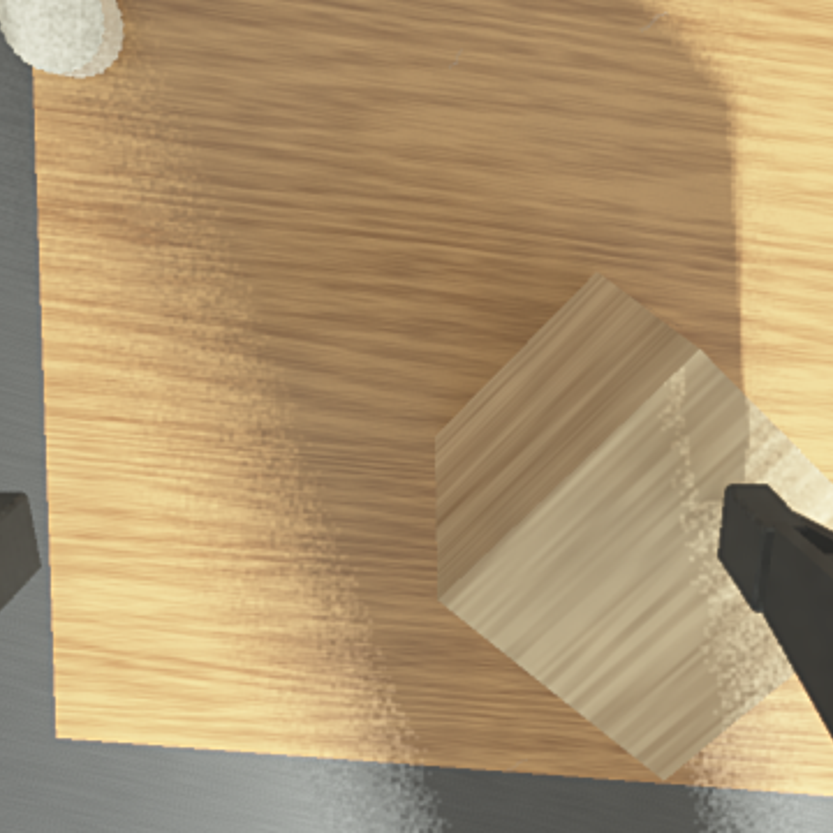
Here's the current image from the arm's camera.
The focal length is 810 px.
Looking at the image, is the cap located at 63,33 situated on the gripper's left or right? left
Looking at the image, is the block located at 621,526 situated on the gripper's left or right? right
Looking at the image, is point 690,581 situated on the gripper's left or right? right
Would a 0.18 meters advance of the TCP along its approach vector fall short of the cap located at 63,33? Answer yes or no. no
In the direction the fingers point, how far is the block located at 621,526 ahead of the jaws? 7 millimeters
